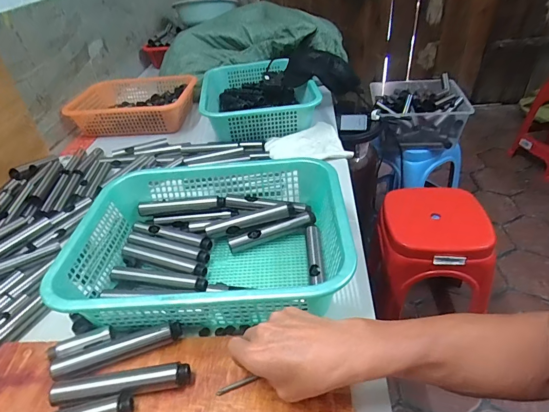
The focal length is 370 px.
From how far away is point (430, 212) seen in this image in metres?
0.993

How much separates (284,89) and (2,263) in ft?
2.567

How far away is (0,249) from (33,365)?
24.7cm

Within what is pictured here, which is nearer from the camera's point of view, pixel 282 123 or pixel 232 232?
pixel 232 232

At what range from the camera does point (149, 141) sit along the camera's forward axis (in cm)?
94.8

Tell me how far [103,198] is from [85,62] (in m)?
0.718

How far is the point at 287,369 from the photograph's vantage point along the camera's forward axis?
0.340 metres

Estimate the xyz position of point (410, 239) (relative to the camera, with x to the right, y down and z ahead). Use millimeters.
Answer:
(343, 85, 923)

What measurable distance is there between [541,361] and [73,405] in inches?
18.92

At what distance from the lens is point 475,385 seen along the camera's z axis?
0.356 metres

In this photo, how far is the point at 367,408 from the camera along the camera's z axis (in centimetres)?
40.0

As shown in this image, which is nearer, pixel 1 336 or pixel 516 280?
pixel 1 336

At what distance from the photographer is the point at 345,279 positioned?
409 millimetres

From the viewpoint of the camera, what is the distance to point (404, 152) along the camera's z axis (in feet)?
4.056

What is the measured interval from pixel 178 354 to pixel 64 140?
0.792 meters

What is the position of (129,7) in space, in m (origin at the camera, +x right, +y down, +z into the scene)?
(-0.537, -0.734, 1.354)

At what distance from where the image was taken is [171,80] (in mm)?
1125

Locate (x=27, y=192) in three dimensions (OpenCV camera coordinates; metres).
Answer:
(-0.497, -0.028, 0.738)

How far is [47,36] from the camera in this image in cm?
94.4

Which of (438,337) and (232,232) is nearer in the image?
(438,337)

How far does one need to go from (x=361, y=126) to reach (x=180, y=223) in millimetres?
663

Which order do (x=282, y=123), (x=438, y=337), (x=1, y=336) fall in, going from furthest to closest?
1. (x=282, y=123)
2. (x=1, y=336)
3. (x=438, y=337)

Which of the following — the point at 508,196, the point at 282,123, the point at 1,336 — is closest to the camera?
the point at 1,336
